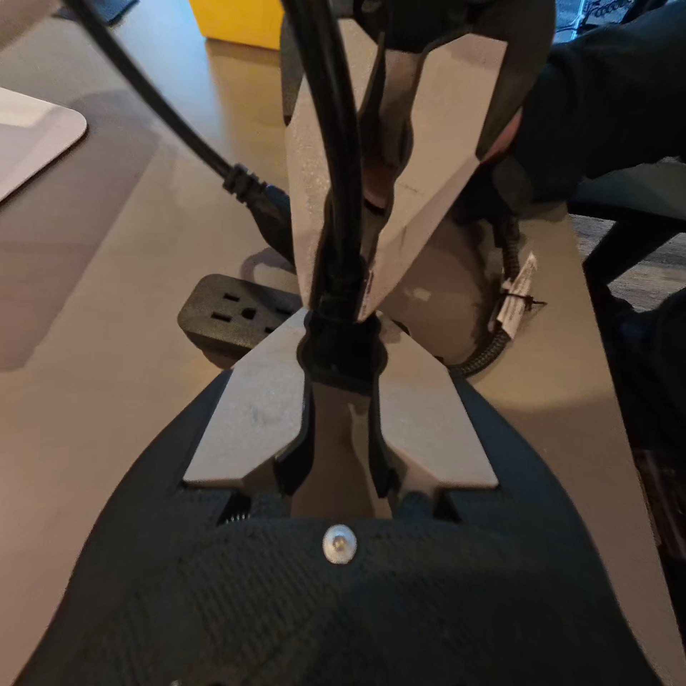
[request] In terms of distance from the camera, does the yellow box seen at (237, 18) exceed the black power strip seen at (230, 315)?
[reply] Yes.
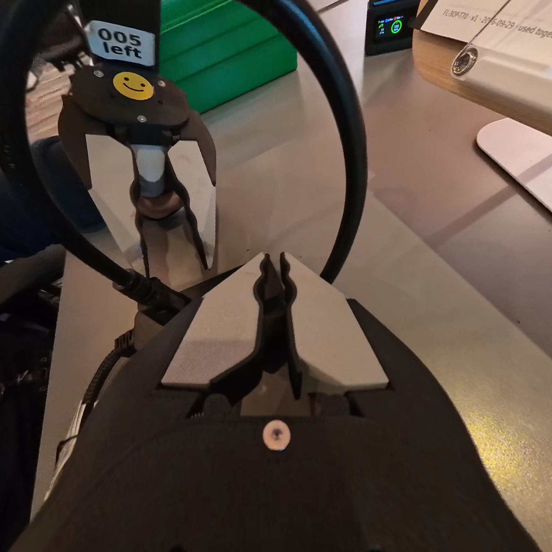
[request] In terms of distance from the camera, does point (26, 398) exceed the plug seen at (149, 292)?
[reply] Yes.
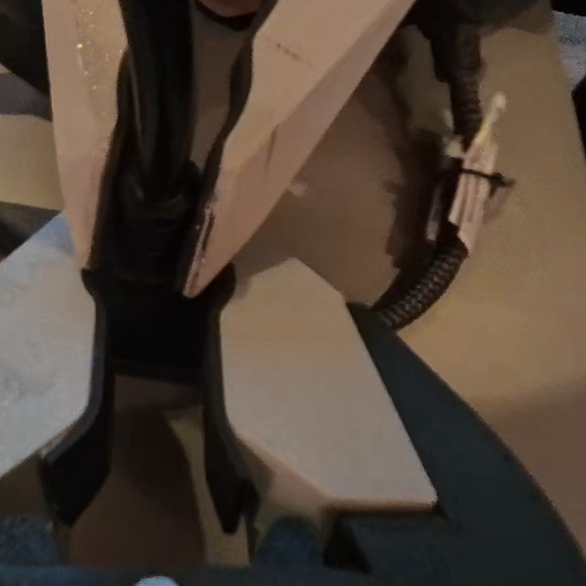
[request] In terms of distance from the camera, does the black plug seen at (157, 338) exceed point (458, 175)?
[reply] No.
